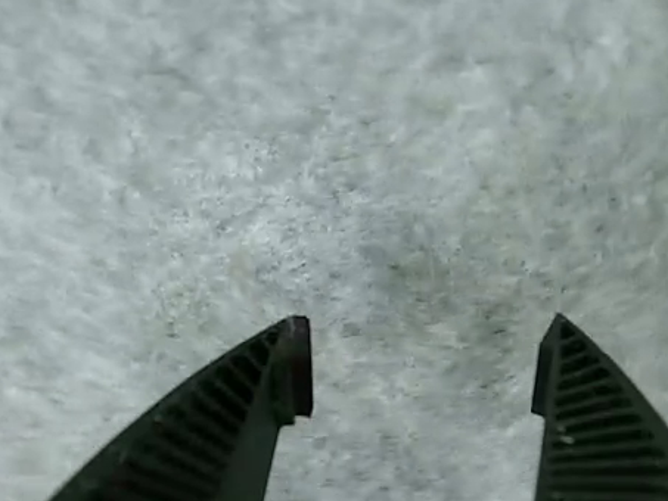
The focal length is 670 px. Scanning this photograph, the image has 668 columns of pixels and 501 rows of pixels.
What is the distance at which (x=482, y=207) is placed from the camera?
0.141 metres

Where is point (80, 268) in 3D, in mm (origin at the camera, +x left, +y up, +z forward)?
(55, -4, 147)

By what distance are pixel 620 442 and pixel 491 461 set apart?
8.2 centimetres

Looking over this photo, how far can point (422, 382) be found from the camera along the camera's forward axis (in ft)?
0.523

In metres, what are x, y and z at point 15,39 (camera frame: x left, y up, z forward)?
(0.060, 0.040, 0.127)

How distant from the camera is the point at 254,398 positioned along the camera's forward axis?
0.108m

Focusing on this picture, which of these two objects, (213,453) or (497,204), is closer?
(213,453)

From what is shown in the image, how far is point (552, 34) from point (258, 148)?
6.1 centimetres

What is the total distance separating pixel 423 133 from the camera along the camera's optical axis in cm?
13.4

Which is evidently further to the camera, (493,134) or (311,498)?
(311,498)

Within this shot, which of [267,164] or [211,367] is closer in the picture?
[211,367]

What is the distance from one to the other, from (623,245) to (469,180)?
0.038m

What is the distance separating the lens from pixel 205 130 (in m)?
0.132

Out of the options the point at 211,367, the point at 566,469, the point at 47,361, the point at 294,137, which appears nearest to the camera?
the point at 566,469

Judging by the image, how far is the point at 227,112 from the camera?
0.131m

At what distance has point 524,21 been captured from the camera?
0.127 m

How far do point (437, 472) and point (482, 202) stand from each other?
0.238 feet

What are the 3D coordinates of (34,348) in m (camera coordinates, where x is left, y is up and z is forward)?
(0.069, -0.022, 0.156)

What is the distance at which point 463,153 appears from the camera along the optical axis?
0.446ft

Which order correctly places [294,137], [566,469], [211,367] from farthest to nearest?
[294,137] → [211,367] → [566,469]

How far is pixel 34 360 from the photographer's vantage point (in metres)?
0.157

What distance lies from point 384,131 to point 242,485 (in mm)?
71

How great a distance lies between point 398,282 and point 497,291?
2.2 cm
